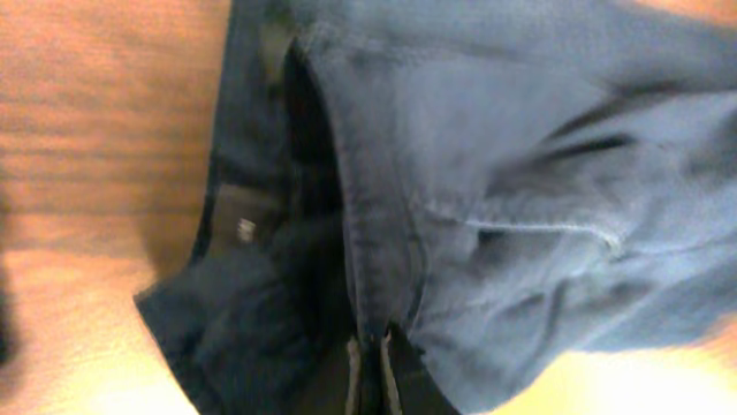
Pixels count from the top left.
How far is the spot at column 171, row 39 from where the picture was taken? about 18.3 cm
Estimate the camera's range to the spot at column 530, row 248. about 22.2 cm
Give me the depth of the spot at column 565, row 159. about 25.2 cm
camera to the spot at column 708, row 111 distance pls about 29.6 cm
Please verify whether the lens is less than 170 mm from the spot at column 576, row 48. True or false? false
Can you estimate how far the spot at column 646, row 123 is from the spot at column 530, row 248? about 15.4 cm
